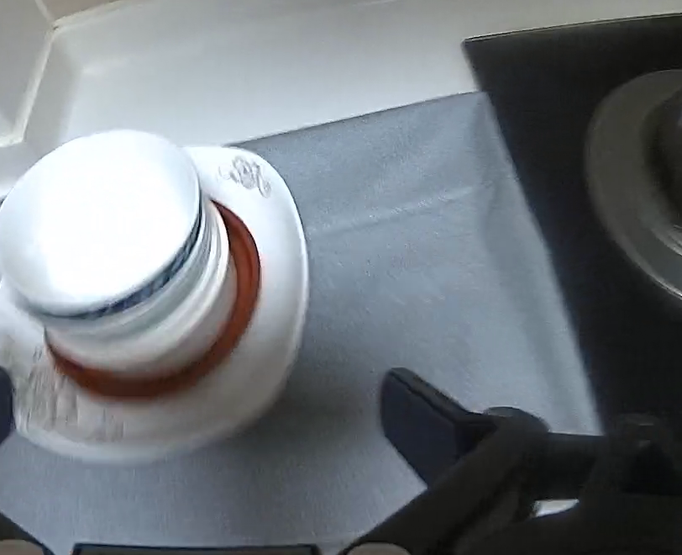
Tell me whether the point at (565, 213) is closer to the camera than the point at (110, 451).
no
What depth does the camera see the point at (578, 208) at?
Roughly 38.4 centimeters.
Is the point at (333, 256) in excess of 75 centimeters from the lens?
no
